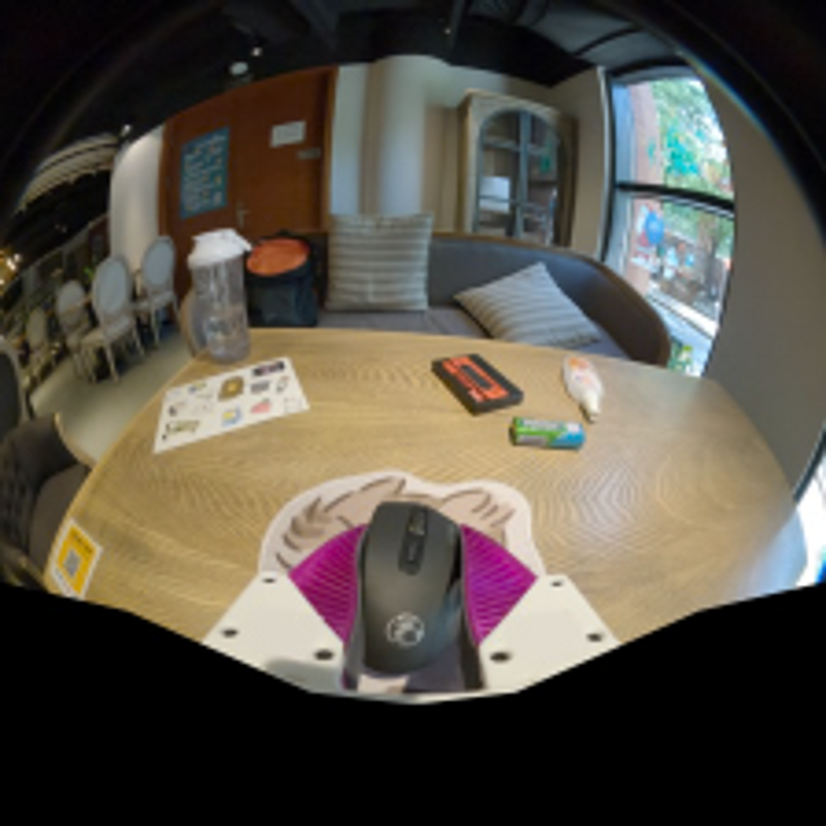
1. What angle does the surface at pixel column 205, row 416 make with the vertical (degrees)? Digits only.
90
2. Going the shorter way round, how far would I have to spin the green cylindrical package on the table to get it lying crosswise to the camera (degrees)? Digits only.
9
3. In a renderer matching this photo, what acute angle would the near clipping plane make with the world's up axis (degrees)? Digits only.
37
